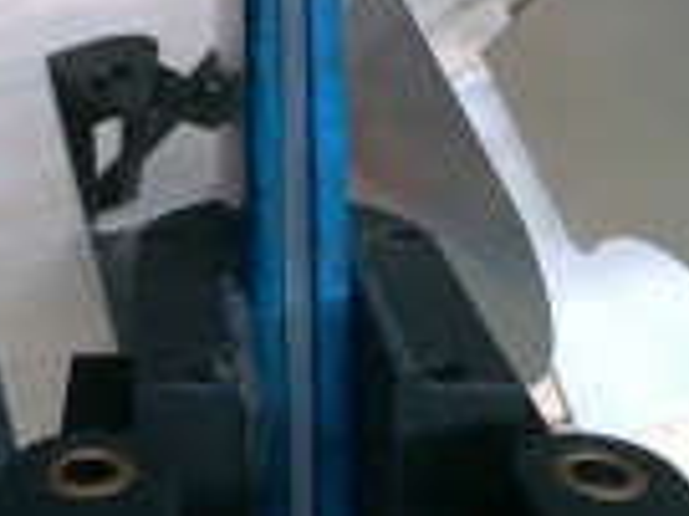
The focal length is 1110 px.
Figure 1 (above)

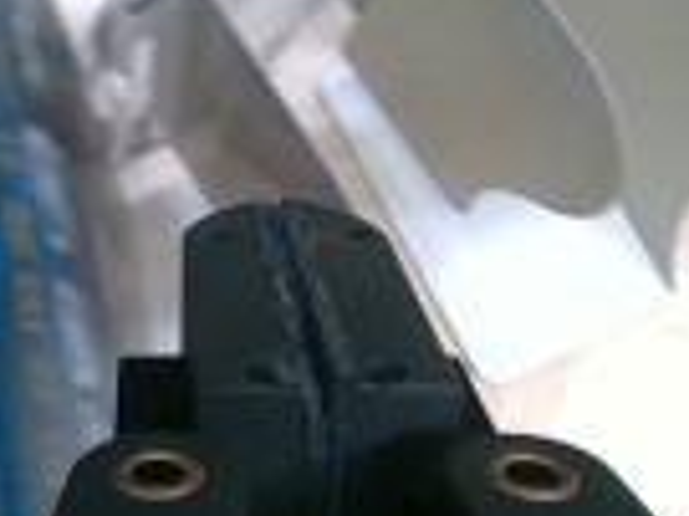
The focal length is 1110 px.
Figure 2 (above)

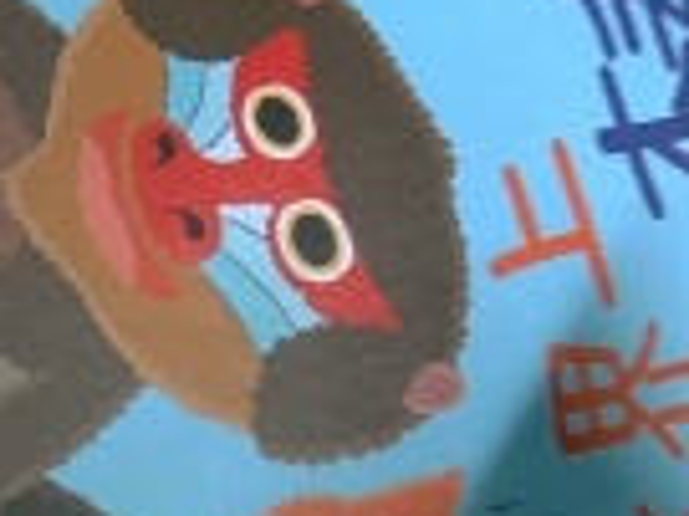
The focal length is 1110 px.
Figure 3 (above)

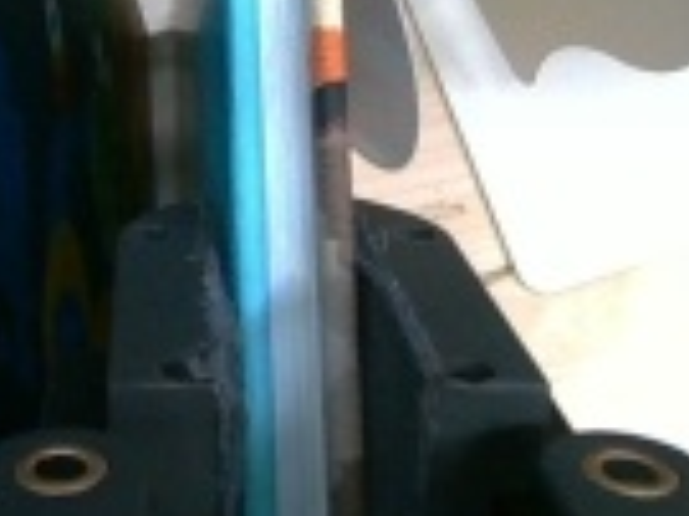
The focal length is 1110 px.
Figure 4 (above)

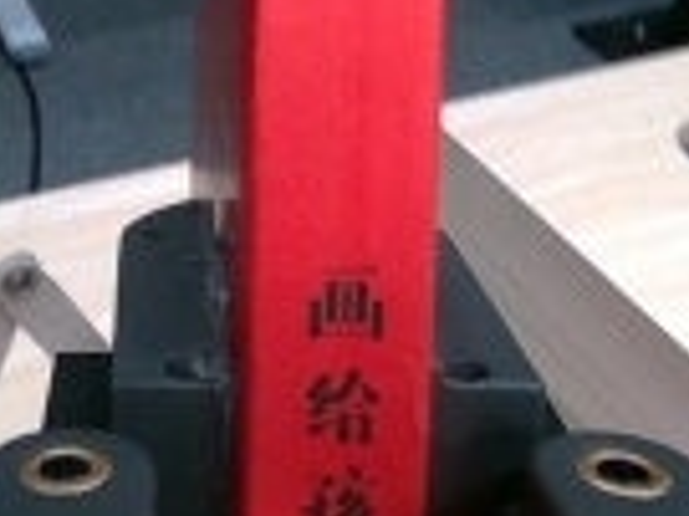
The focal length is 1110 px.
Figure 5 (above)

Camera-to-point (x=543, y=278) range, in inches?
approximately 10.8 inches
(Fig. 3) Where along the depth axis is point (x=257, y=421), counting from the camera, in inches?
approximately 3.5 inches
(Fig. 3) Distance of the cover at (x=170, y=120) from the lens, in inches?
approximately 3.6 inches
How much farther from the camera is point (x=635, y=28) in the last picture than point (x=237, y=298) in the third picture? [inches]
72.2 inches
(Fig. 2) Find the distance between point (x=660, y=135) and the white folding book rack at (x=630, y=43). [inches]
approximately 1.4 inches
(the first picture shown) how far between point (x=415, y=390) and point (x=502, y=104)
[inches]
approximately 13.1 inches
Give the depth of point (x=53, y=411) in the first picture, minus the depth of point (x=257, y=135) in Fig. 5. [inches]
11.4 inches
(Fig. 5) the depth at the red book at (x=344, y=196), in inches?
approximately 2.8 inches
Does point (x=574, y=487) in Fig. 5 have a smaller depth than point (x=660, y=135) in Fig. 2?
yes
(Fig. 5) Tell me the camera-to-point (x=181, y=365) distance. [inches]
approximately 3.3 inches
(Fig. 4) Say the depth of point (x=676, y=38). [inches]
approximately 10.4 inches
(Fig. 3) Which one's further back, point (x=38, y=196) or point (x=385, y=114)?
point (x=385, y=114)
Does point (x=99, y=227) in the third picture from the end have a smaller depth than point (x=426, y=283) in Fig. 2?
yes
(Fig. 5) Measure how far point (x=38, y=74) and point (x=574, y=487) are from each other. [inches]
approximately 70.4 inches
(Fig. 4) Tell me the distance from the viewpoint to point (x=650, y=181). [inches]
approximately 14.8 inches
